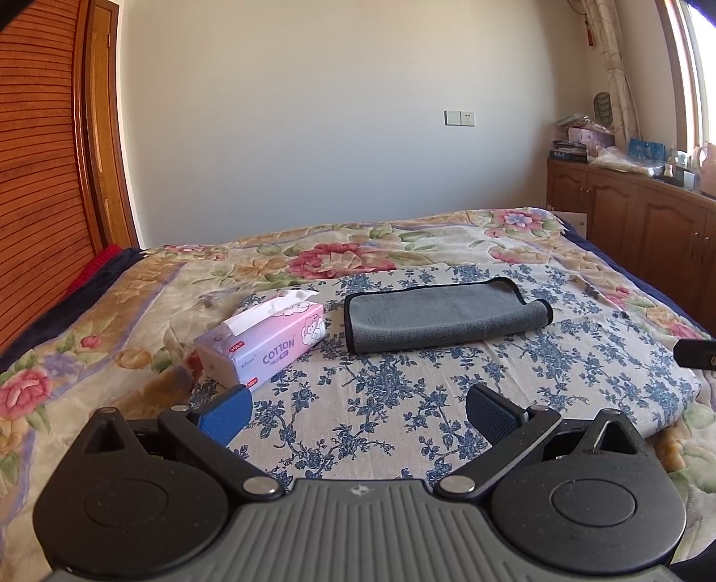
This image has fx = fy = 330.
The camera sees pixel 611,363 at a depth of 1.1 feet.
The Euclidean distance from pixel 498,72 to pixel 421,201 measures 3.0 feet.
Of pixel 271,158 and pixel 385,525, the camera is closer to pixel 385,525.
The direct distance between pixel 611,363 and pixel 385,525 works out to 1.4 feet.
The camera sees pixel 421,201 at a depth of 5.7 feet.
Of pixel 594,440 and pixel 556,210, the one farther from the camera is pixel 556,210.
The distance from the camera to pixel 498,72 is 4.6 feet.
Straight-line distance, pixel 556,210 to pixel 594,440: 6.6 feet.
